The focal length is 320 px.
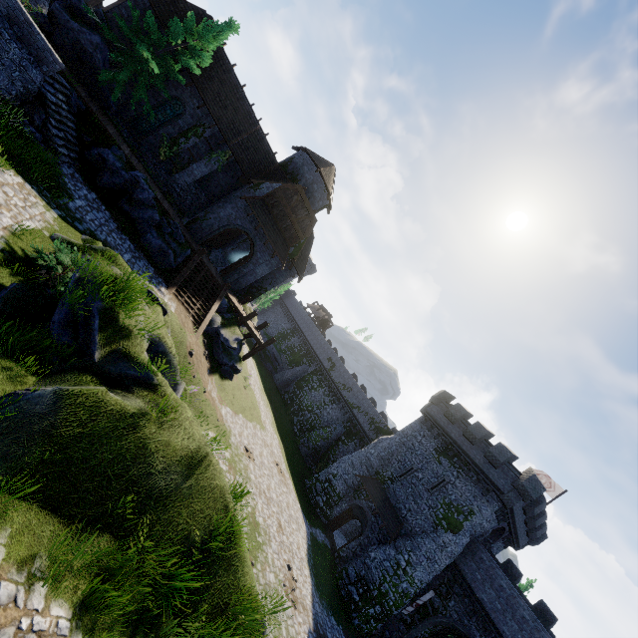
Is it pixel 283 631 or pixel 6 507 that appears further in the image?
pixel 283 631

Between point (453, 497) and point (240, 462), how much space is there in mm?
18184

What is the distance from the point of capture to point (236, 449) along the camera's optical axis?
64.8 feet

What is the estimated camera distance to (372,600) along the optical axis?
22906 mm

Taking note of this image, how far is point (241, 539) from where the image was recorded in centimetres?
724

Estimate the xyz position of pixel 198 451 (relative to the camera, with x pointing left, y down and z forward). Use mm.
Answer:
(2598, 2856, 6898)

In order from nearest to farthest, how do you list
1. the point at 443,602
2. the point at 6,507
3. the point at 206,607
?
the point at 6,507 < the point at 206,607 < the point at 443,602

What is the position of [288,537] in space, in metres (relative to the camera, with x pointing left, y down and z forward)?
(1.85, 13.30, 19.39)

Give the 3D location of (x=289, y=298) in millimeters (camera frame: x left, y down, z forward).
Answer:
(6355, -4416, 68938)

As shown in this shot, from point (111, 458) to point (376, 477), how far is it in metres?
29.0

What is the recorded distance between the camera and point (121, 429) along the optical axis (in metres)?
5.65

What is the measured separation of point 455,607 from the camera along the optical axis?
77.8ft

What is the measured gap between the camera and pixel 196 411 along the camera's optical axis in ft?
57.2

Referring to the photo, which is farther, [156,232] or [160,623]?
[156,232]

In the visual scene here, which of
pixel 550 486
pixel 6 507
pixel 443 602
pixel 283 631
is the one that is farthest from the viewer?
pixel 550 486

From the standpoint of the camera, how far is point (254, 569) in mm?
13992

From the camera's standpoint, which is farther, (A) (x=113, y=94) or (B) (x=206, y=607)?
(A) (x=113, y=94)

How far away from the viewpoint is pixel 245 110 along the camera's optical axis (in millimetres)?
24562

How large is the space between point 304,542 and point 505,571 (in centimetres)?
1791

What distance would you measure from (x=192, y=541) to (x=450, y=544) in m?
25.2

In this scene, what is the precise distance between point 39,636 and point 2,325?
16.3 feet

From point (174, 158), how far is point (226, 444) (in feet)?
66.9

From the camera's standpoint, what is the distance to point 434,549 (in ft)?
78.9
